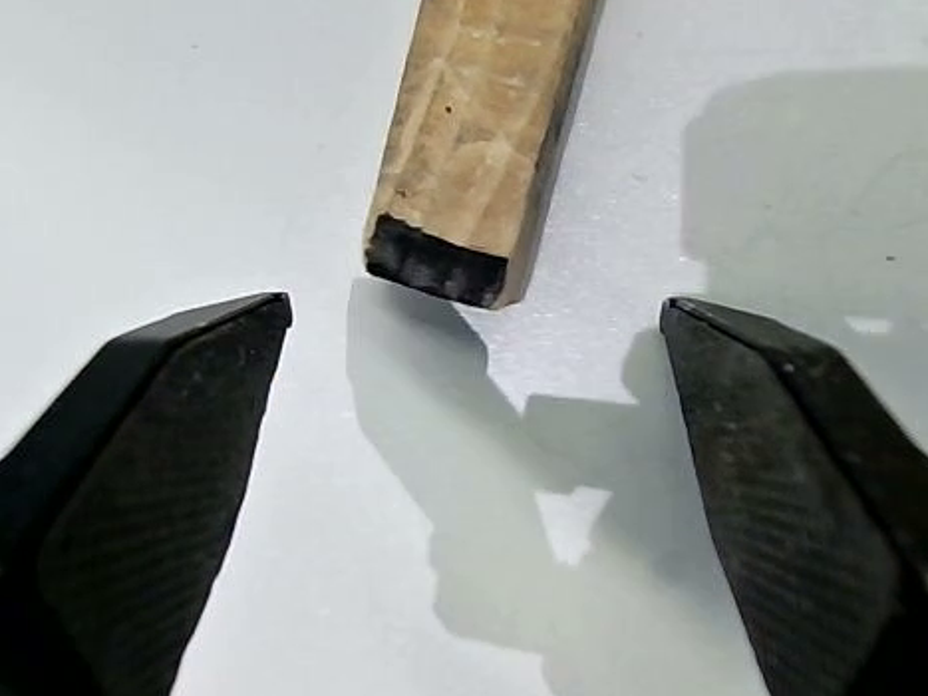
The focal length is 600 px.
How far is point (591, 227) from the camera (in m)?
0.11
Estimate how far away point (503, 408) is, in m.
0.11
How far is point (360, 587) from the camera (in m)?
0.12
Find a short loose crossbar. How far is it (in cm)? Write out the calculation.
Position in the image: (499, 32)
Edges: (420, 3), (589, 48)
Size in pixels = √((589 − 420)² + (48 − 3)²) = 175 px
Real size ≈ 3.0 cm
Depth = focal length × real size / size in pixels = 600 × 3.0 / 175 = 10.3 cm
